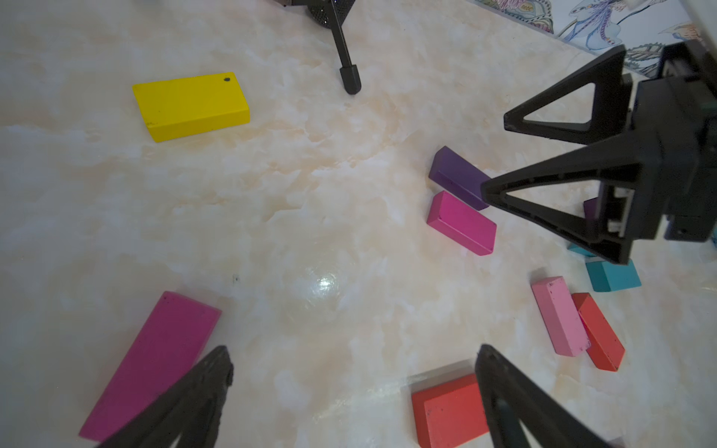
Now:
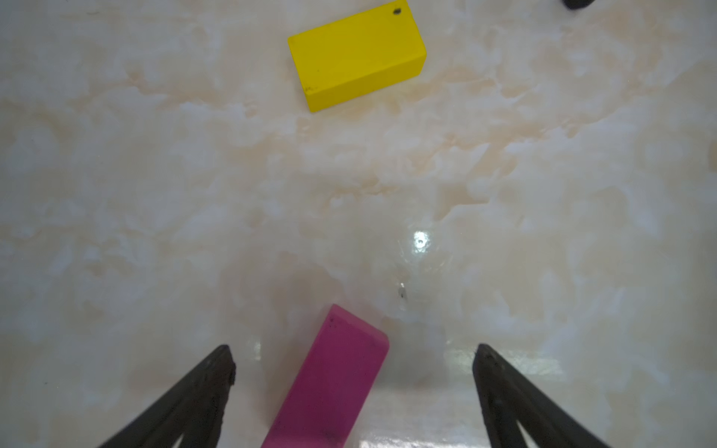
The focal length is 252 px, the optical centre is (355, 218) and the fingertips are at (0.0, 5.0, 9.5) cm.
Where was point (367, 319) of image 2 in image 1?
[203, 300]
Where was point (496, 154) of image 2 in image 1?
[306, 176]
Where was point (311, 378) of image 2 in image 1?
[142, 350]
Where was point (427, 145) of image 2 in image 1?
[256, 169]
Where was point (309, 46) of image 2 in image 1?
[151, 93]
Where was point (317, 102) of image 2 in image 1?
[159, 134]
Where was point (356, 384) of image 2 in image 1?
[186, 350]
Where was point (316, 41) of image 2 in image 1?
[158, 91]
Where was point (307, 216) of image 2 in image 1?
[148, 222]
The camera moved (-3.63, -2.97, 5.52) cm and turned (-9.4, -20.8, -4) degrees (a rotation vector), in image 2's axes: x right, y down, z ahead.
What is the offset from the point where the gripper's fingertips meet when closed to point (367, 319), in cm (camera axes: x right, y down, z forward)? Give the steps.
Match in image 1: (203, 300)
Lens distortion: small
With the camera's turn undone = (203, 300) rotated by (9.4, 20.8, 4) degrees = (309, 242)
Disparity in y = 242 - 319 = -77 px
Pixels from centre = 242 - 218 = 24 px
Depth = (focal length * move down - pixels from centre * move ahead) / disparity = (252 * (-2.97) - 24 * 5.52) / (-77) = (-748.44 - 132.48) / (-77) = -880.92 / (-77) = 11.4 cm
Right of the camera ~ 0.6 cm
Down from the camera ~ 4.3 cm
Offset = (right, down, depth) - fingertips = (0.6, 4.3, 11.4) - (0.0, 5.0, 9.5) = (0.6, -0.7, 1.9) cm
Between the fingers? no
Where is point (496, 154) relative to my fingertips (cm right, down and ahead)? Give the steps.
Match in image 1: (306, 176)
Lens distortion: small
With the camera's turn undone = (306, 176) rotated by (9.4, 20.8, 4) degrees = (403, 131)
Disparity in x = 403 - 496 = -93 px
Pixels from centre = 403 - 355 = 48 px
Depth = (focal length * move right - pixels from centre * move ahead) / disparity = (252 * (-3.63) - 48 * 5.52) / (-93) = (-914.76 - 264.96) / (-93) = -1179.72 / (-93) = 12.7 cm
Right of the camera ~ 7.1 cm
Down from the camera ~ -3.0 cm
Offset = (right, down, depth) - fingertips = (7.1, -3.0, 12.7) - (0.0, 5.0, 9.5) = (7.1, -8.0, 3.2) cm
Between the fingers? no
